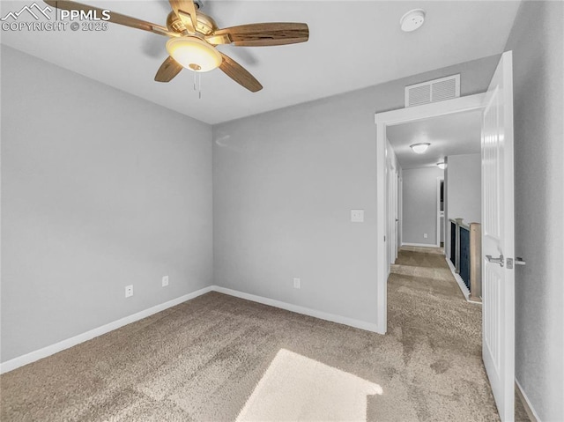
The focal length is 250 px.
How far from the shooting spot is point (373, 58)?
6.59ft

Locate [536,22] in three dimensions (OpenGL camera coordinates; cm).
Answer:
(131, 97, -131)

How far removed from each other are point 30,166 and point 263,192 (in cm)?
209

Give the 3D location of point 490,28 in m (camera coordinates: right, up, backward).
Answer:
(1.37, 1.20, -1.67)

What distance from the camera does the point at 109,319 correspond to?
2.45m

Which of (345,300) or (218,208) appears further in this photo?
(218,208)

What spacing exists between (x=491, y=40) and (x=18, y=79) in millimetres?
3455

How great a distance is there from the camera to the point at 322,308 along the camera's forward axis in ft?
8.99

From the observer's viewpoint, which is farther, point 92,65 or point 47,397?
point 92,65

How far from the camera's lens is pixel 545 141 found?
1.24 metres

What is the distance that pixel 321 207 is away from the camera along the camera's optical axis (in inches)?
108

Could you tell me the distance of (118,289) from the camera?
8.27ft

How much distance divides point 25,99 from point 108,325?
203 cm

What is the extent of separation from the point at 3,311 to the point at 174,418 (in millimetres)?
1520

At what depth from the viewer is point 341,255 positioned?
2.62m

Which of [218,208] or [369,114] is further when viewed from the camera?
[218,208]

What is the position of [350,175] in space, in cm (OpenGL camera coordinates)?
(69, 36, -256)

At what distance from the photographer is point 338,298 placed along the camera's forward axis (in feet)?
8.66

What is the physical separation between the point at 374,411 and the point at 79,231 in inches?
104

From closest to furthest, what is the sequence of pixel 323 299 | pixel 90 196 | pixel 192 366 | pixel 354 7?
pixel 354 7, pixel 192 366, pixel 90 196, pixel 323 299

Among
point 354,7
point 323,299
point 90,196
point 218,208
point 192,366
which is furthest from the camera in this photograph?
point 218,208

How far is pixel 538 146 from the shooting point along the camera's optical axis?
51.6 inches

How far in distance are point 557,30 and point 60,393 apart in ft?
10.9
